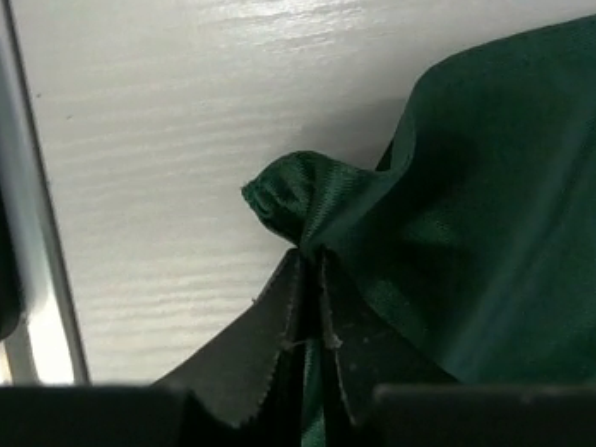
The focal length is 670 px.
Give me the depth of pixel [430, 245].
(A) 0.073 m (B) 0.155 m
(B)
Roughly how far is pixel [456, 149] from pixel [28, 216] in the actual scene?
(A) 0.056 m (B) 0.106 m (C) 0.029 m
(B)
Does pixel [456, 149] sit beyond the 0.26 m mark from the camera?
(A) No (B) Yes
(A)
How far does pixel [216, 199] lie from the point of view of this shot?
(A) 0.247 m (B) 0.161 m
(B)
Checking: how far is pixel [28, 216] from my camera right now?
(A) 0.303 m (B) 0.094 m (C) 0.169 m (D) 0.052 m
(C)
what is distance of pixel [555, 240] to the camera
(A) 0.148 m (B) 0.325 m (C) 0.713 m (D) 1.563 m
(A)
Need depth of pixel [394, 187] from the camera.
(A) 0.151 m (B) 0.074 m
(A)
